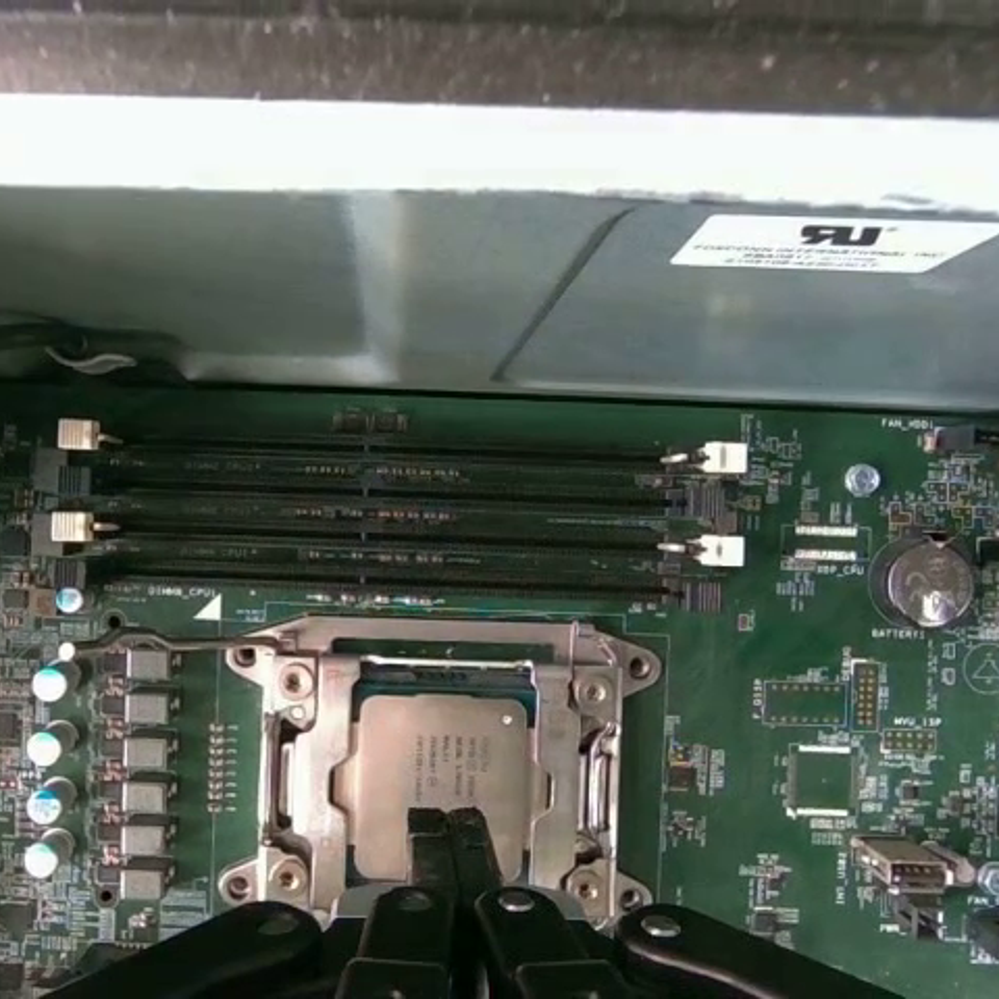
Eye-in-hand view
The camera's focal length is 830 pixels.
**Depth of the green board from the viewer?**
~19.7 cm

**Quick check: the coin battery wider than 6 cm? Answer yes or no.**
no

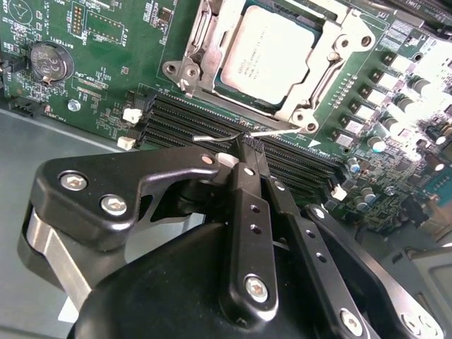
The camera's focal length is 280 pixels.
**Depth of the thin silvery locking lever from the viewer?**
~18.2 cm

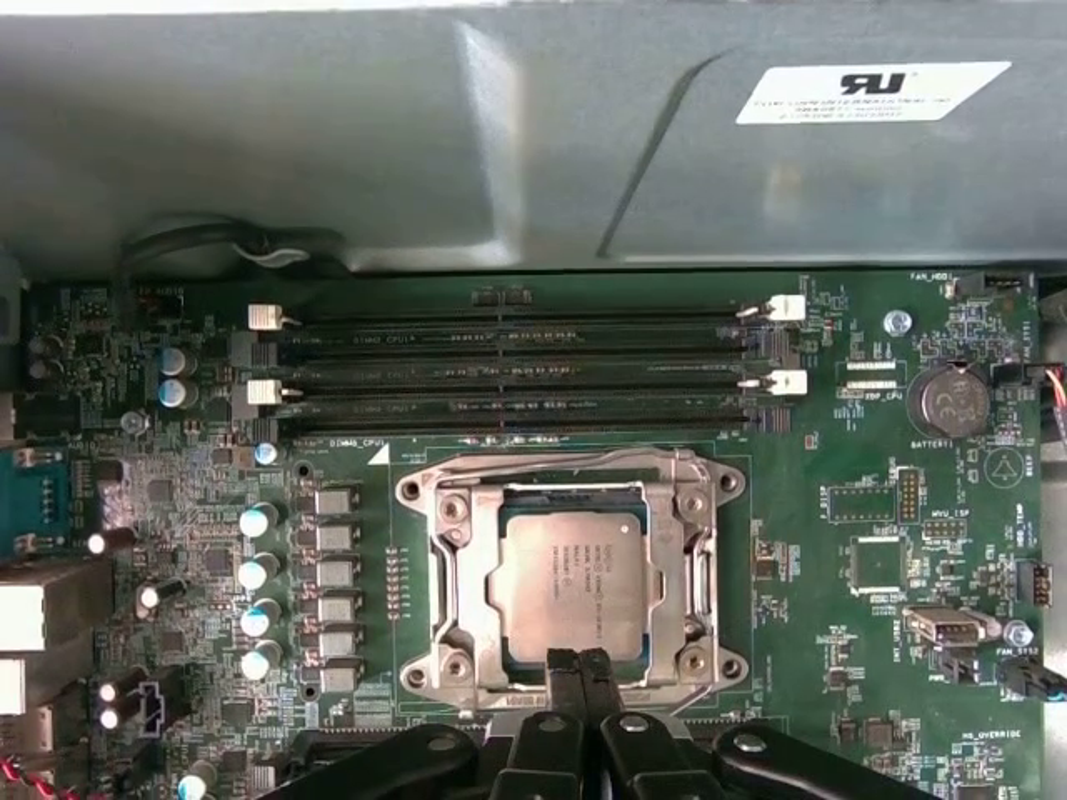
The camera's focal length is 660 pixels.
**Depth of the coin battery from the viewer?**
~19.2 cm

